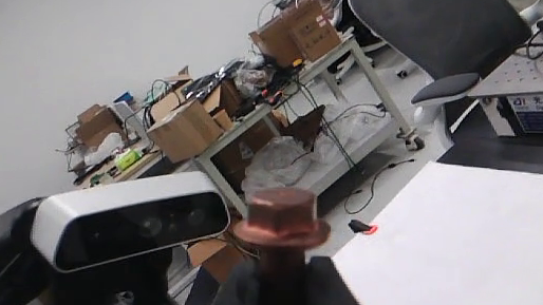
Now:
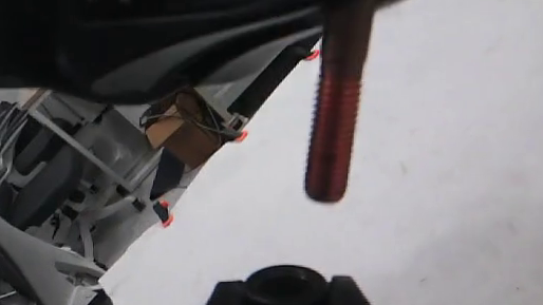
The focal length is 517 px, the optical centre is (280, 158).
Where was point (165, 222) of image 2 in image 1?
out of view
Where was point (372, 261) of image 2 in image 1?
out of view
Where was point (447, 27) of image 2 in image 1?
[504, 236]
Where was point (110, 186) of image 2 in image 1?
hidden
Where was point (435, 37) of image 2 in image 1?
[492, 244]
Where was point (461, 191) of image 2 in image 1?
out of view
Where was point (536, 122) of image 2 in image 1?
out of view
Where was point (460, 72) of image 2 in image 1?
[518, 289]
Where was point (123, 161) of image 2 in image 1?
hidden
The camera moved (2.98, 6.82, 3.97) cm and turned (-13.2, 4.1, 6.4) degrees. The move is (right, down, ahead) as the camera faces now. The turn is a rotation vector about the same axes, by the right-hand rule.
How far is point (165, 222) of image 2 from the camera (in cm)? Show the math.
Match in image 1: out of view, so can't triangulate
Depth ≈ 67.8 cm
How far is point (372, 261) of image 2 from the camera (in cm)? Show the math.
Match in image 1: out of view, so can't triangulate
Depth ≈ 40.4 cm
